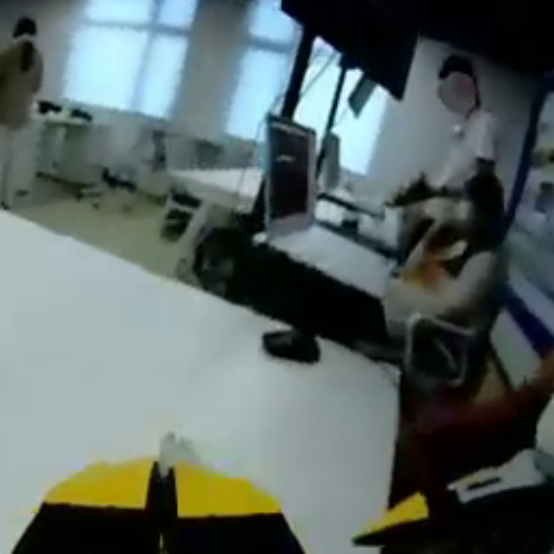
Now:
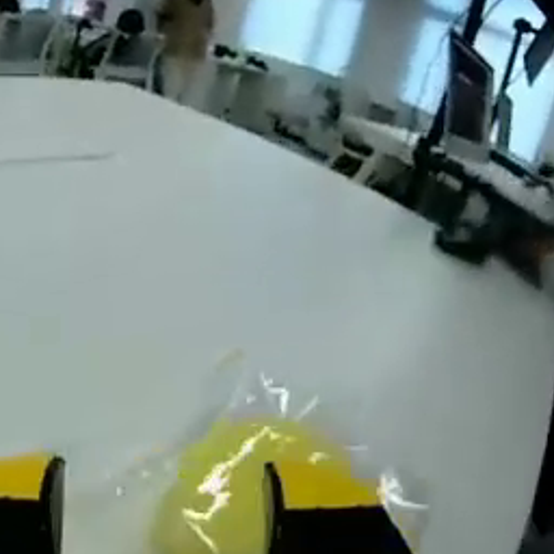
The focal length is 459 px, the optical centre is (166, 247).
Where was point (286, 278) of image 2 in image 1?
[117, 451]
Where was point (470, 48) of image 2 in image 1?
[291, 122]
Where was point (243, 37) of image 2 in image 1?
[67, 89]
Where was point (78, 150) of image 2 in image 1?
out of view
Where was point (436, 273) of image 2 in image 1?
[264, 380]
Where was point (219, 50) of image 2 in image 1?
[44, 107]
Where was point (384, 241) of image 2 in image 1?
[214, 353]
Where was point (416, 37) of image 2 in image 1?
[239, 69]
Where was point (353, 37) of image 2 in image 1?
[177, 77]
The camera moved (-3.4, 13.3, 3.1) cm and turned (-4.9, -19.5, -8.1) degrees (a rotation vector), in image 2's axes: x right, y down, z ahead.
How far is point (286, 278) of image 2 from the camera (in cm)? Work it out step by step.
Match in image 1: (117, 451)
Lens distortion: too large to triangulate
Estimated depth ≈ 38.4 cm
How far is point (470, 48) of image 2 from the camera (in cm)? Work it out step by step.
Match in image 1: (291, 122)
Lens distortion: too large to triangulate
Estimated depth ≈ 71.8 cm
